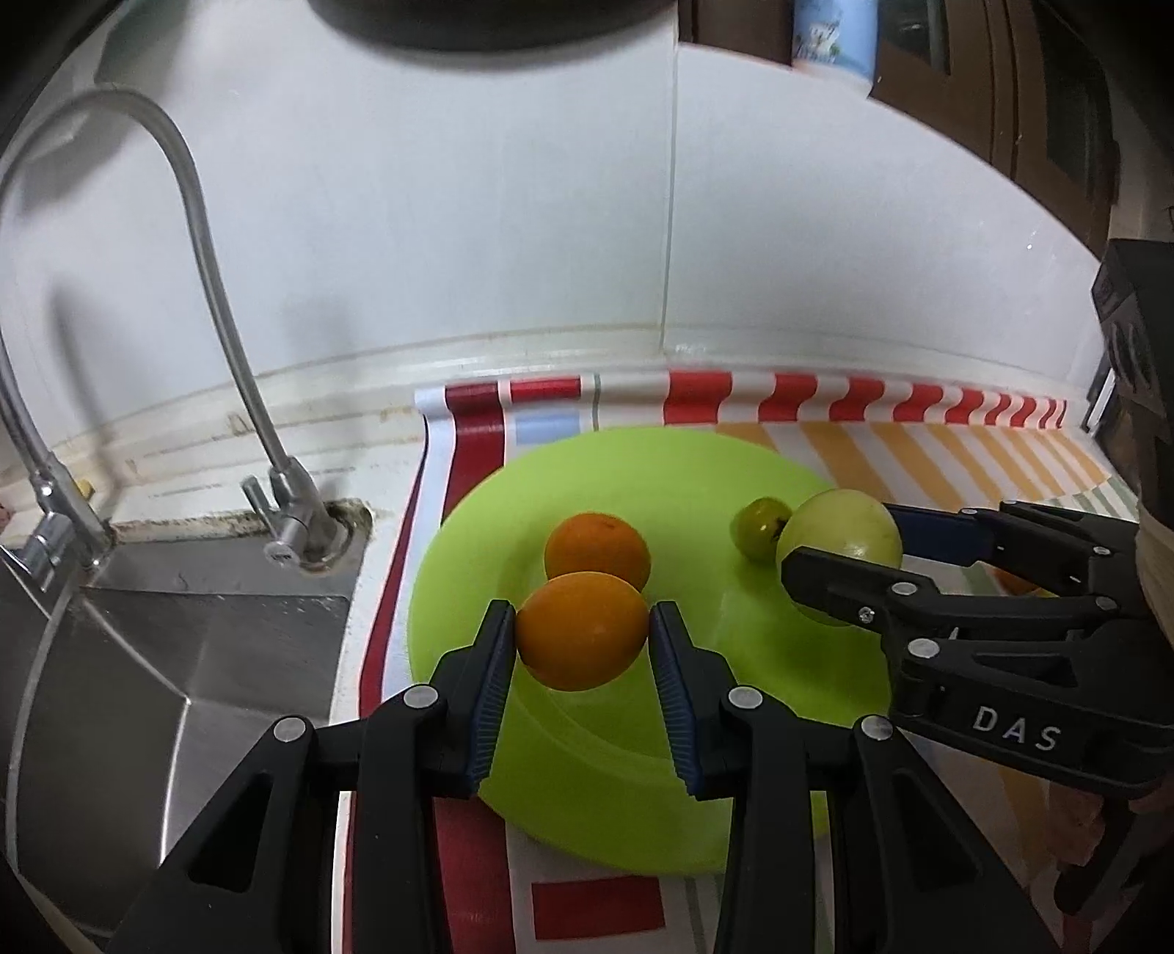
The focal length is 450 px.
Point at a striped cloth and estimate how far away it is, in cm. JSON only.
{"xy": [902, 442], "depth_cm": 28.3}
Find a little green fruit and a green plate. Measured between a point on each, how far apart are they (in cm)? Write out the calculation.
Little green fruit: at (756, 528), depth ≈ 18.9 cm
Green plate: at (585, 776), depth ≈ 12.6 cm
Gap across the image ≈ 10.8 cm
Depth gap = 18.9 - 12.6 = 6.3 cm
Distance = √(gap across the image² + depth gap²) = √(10.8² + 6.3²) = 12.5 cm
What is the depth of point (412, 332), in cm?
25.0
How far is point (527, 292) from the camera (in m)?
0.244
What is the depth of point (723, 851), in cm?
10.1
